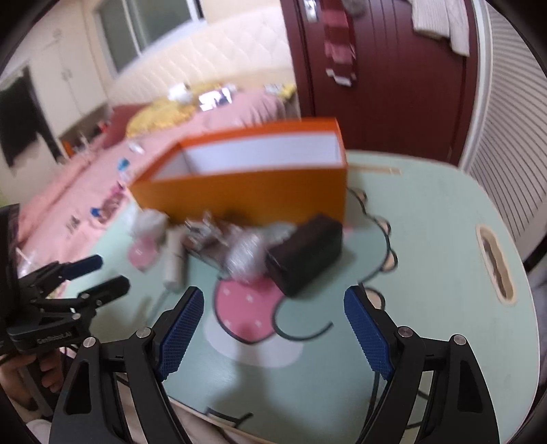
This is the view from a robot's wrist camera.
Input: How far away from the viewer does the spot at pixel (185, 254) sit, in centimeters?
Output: I'd estimate 20.0 centimeters.
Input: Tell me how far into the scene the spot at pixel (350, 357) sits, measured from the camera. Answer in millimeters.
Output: Somewhere near 118 millimeters.
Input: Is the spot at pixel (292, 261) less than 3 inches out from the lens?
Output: no
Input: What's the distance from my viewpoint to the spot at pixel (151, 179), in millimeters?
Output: Depth: 239 millimeters.
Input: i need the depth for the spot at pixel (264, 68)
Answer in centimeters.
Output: Close to 75.7 centimeters.
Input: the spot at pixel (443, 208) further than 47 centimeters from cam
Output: no
